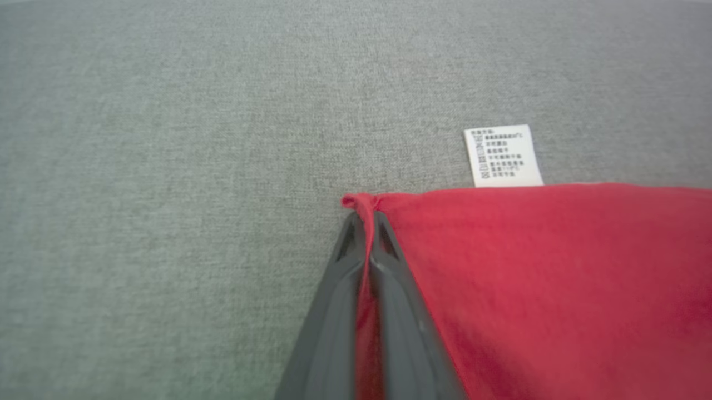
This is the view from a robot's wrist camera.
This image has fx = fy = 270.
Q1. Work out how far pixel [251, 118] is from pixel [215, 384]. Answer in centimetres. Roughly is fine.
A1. Somewhere around 9 cm.

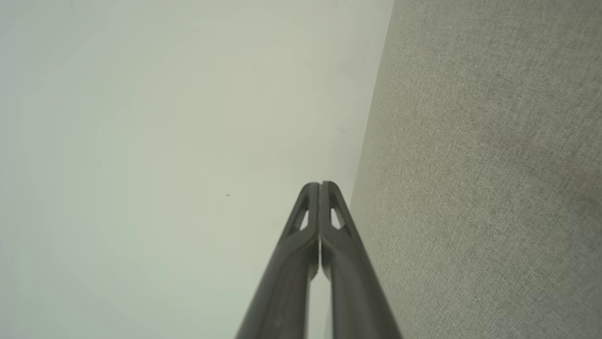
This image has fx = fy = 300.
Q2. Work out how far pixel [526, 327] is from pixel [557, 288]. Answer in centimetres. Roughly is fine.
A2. Somewhere around 3 cm.

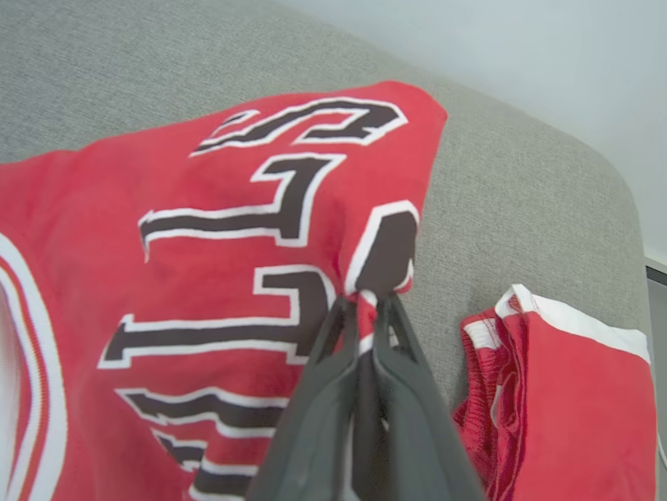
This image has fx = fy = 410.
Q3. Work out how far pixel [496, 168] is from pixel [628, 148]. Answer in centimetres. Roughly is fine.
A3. Somewhere around 36 cm.

